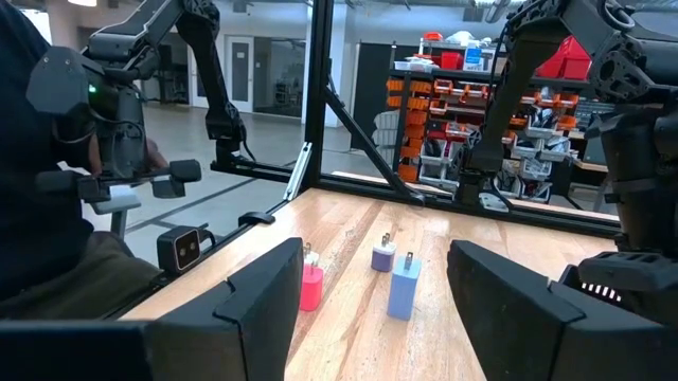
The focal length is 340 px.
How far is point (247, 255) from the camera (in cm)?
49.2
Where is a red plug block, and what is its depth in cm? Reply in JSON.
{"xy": [314, 274], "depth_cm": 39.1}
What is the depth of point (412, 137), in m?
2.422
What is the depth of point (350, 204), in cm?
73.8
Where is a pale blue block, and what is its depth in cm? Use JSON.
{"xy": [406, 276], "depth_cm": 37.3}
